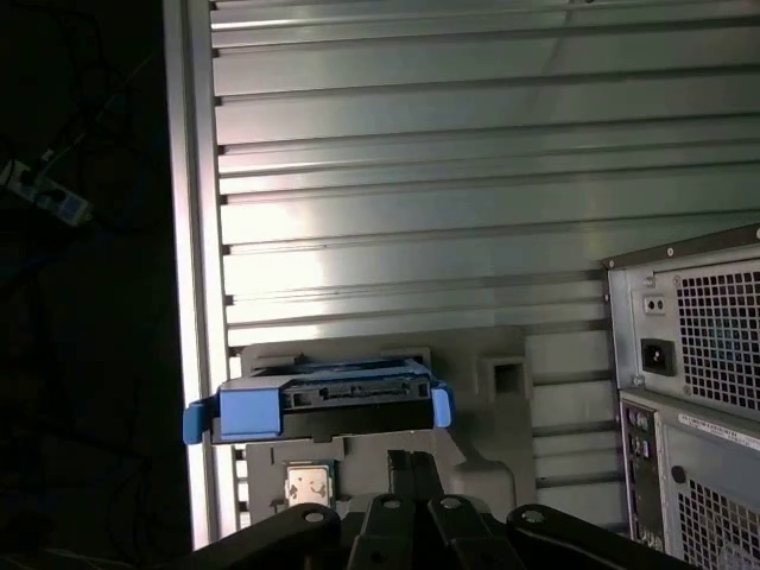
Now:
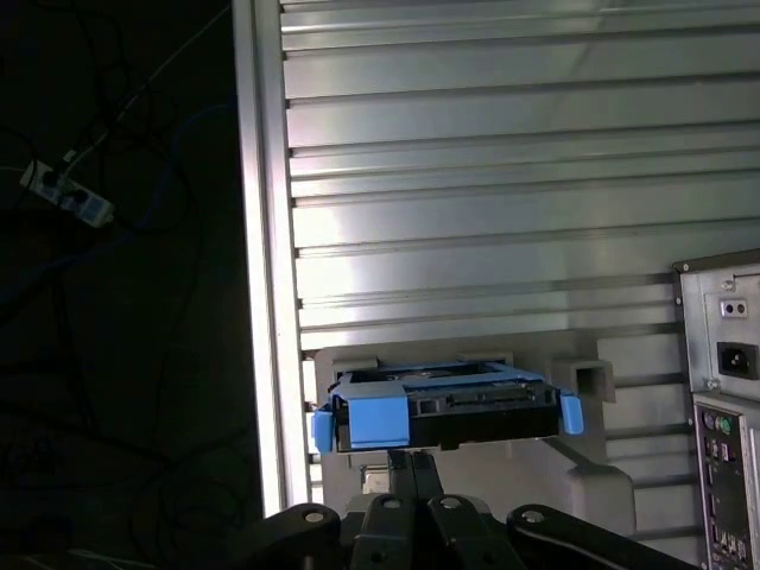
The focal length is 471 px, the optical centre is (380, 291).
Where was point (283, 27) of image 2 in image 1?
[213, 25]
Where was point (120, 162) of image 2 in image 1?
[99, 161]
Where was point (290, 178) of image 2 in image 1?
[219, 175]
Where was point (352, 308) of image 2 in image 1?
[279, 304]
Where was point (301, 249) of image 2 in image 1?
[231, 246]
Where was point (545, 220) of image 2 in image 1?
[475, 216]
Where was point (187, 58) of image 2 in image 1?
hidden
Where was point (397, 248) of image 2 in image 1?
[327, 245]
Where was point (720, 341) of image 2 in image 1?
[643, 338]
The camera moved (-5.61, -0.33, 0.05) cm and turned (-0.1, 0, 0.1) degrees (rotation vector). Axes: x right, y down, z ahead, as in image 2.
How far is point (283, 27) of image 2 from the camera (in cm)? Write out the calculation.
Match in image 1: (213, 25)
Lens distortion: small
Corrected for the turn = (213, 25) rotated by (0.1, 0, -0.1) degrees = (212, 24)
Shift in x = 212 − 283 = -71 px
Pixels from centre = 212 − 380 = -168 px
Depth = (focal length × move right − pixels from centre × move ahead) ÷ shift = (471 × (-5.61) − (-168) × 0.05) ÷ (-71) = (-2642.31 − (-8.4)) ÷ (-71) = -2633.91 ÷ (-71) = 37.1 cm
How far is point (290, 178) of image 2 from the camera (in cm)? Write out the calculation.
Match in image 1: (219, 175)
Lens distortion: small
Corrected for the turn = (219, 175) rotated by (0.1, 0, -0.1) degrees = (219, 174)
Shift in x = 219 − 290 = -71 px
Pixels from centre = 219 − 380 = -161 px
Depth = (focal length × move right − pixels from centre × move ahead) ÷ shift = (471 × (-5.61) − (-161) × 0.05) ÷ (-71) = (-2642.31 − (-8.05)) ÷ (-71) = -2634.26 ÷ (-71) = 37.1 cm
